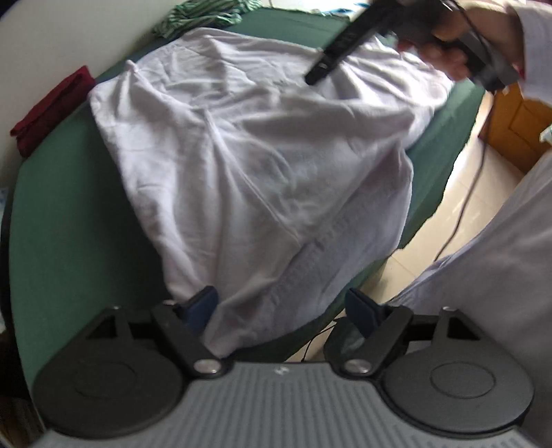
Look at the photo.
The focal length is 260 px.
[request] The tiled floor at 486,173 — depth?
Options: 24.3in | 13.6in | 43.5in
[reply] 43.5in
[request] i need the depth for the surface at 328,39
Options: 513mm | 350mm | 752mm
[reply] 350mm
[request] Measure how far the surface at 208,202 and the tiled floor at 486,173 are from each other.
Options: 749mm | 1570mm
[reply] 1570mm
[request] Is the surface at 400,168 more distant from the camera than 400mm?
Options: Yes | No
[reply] No
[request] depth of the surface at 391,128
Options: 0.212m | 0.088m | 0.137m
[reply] 0.212m
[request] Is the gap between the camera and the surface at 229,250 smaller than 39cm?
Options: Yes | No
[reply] Yes
